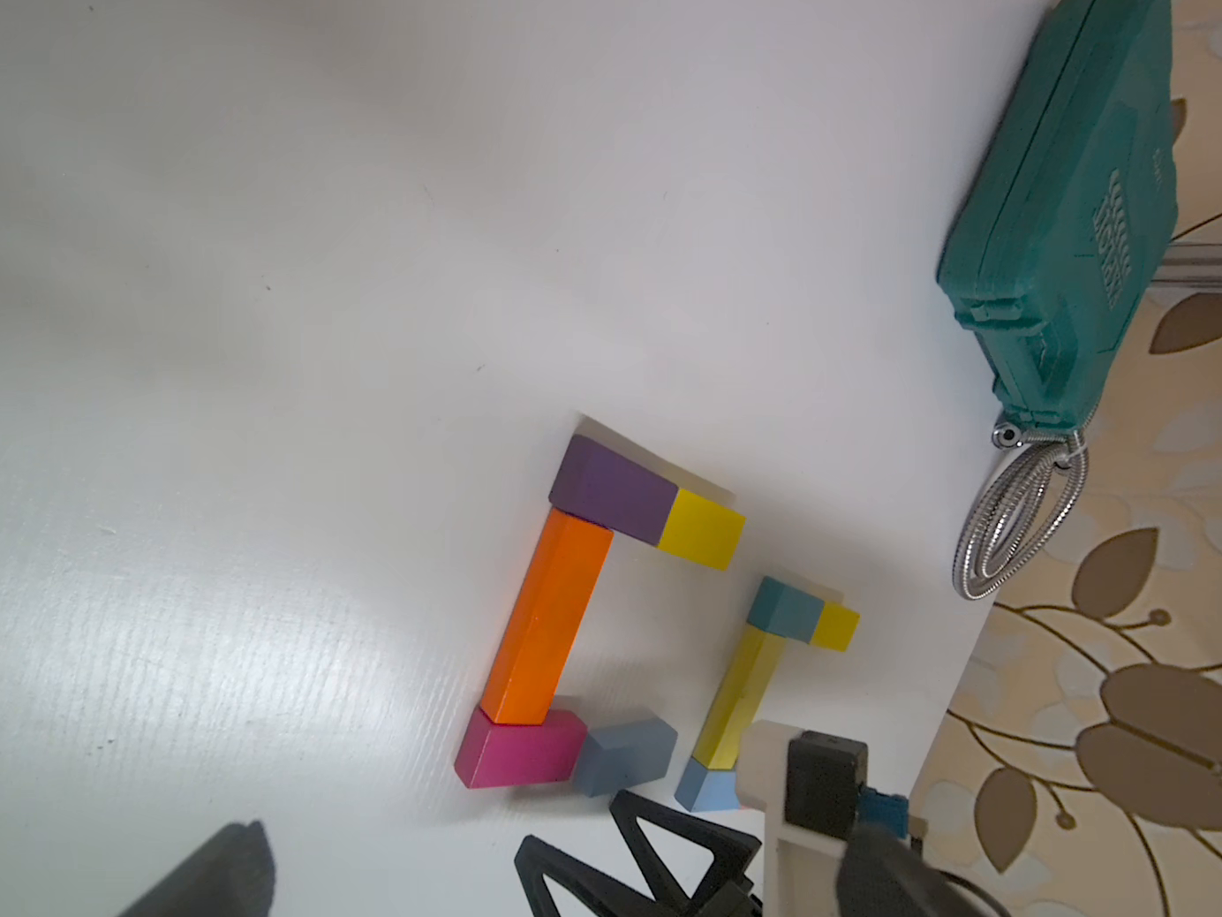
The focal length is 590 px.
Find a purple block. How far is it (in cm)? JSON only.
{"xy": [607, 491], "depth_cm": 25.1}
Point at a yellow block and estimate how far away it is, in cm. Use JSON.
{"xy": [743, 686], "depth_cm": 36.8}
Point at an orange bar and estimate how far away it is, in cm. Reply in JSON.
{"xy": [572, 547], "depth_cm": 25.0}
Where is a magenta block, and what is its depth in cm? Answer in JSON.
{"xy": [501, 753], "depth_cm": 25.7}
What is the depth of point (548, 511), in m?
0.252
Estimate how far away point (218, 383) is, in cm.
16.9
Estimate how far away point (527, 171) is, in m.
0.204
